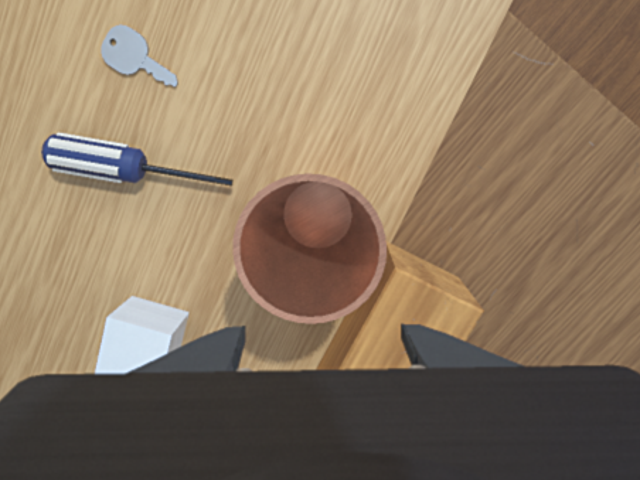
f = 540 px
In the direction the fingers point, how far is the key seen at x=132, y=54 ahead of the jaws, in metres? 0.167 m
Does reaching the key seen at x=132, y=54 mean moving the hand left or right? Left
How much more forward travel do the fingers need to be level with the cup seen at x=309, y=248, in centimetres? 15.3 cm
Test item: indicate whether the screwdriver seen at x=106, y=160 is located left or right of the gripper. Left
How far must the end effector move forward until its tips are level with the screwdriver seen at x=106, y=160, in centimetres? 14.8 cm
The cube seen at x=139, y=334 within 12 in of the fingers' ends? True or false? True
